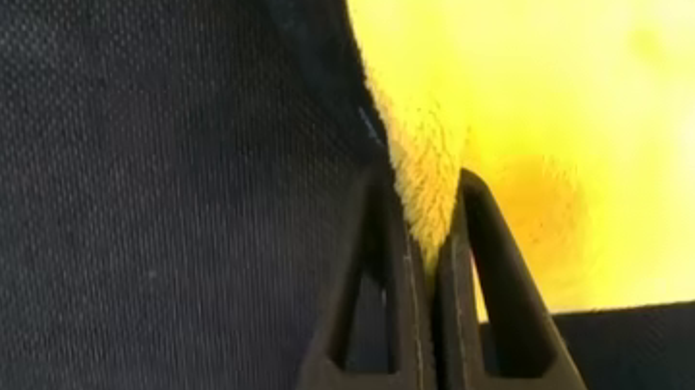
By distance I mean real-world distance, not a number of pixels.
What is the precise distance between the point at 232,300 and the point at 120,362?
0.032 m

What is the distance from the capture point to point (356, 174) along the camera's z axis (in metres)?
0.153

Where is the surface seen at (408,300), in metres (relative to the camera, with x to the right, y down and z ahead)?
(0.009, 0.016, 0.096)

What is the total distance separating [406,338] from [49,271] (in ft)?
0.322

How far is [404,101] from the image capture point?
0.123m

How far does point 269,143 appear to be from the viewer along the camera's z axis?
5.99 inches

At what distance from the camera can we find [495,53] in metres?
0.143

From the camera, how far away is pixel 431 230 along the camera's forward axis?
110mm

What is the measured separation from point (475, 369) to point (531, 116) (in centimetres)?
7.6

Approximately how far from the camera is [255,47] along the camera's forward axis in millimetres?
150

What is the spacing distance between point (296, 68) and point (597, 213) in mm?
80

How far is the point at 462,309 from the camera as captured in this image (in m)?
0.096

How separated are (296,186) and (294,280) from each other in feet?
0.077

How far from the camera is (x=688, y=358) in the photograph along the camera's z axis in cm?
17.0

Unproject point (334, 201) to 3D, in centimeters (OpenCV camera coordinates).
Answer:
(-0.3, 0.2, 15.4)

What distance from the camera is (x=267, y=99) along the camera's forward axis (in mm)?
151

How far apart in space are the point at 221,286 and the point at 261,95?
1.86 inches

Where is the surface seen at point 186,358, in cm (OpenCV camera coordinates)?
(-4.0, 4.1, 15.2)
